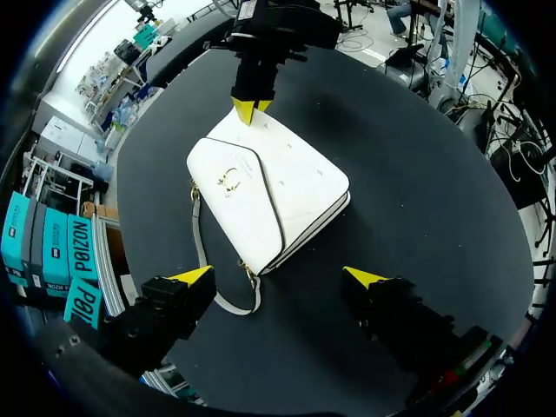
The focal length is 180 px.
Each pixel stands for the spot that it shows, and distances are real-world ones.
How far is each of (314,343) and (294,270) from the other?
0.340 ft

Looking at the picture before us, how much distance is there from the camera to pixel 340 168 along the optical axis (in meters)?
0.23

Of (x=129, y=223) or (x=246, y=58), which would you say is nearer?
(x=246, y=58)

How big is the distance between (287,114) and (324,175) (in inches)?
6.34

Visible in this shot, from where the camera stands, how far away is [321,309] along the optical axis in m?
0.19

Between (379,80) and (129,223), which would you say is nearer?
(379,80)

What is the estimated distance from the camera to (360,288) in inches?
3.15

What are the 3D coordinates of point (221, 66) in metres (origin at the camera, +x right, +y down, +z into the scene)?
(-0.160, -0.396, 0.390)

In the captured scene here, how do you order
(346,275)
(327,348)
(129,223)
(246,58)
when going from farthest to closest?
(129,223) → (327,348) → (246,58) → (346,275)

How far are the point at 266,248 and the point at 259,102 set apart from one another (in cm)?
17.5

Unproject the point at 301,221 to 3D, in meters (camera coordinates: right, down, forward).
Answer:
(0.022, 0.013, 0.170)

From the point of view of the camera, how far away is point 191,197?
11.45 inches

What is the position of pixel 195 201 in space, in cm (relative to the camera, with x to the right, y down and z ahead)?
(-13.8, -1.0, 28.6)

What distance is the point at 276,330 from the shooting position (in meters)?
0.20

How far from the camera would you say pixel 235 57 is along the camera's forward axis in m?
0.38

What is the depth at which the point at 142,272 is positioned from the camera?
307 mm

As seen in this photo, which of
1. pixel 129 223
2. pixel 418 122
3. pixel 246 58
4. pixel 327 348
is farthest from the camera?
pixel 129 223

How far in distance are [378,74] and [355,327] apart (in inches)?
16.12

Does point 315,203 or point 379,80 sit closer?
point 315,203

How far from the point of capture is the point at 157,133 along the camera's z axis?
40.4 centimetres

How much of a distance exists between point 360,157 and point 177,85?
61.5 centimetres

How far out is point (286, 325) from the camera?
199mm

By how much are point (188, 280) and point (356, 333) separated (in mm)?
201
